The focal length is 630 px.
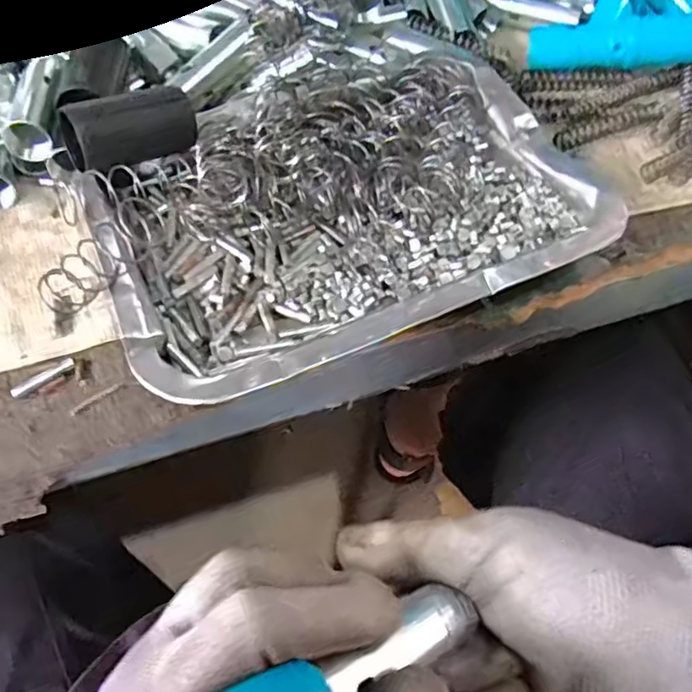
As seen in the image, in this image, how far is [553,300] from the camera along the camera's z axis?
33.2 cm

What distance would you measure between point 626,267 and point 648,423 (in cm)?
11.3

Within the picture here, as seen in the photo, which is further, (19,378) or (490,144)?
(490,144)

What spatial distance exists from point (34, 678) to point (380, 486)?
1.932 ft

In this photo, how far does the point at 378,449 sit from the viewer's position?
87.0 centimetres

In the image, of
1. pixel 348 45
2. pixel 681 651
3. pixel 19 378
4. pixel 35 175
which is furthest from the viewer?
pixel 348 45

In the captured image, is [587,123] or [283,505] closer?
[587,123]

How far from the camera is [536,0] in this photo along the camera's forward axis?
45.5 centimetres

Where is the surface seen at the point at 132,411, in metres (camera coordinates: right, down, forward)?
(-0.096, 0.029, 0.281)

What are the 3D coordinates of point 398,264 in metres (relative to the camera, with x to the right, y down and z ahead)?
(0.027, -0.042, 0.327)

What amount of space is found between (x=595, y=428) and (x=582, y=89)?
231 millimetres

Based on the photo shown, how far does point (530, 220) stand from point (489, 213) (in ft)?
0.072

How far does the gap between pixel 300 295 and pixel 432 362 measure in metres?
0.086

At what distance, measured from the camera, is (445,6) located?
442 millimetres

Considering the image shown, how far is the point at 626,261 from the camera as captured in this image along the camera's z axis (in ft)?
1.140

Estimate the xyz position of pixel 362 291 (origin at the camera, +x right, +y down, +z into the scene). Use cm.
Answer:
(0.8, -2.7, 31.8)

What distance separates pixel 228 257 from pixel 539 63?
0.258 metres

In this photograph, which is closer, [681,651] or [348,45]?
[681,651]

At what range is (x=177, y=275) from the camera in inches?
12.50

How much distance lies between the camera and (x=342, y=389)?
1.136ft

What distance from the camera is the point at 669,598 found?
21.8cm

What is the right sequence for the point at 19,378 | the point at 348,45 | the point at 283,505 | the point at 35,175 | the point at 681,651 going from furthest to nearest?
the point at 283,505 → the point at 348,45 → the point at 35,175 → the point at 19,378 → the point at 681,651

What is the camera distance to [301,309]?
312 millimetres
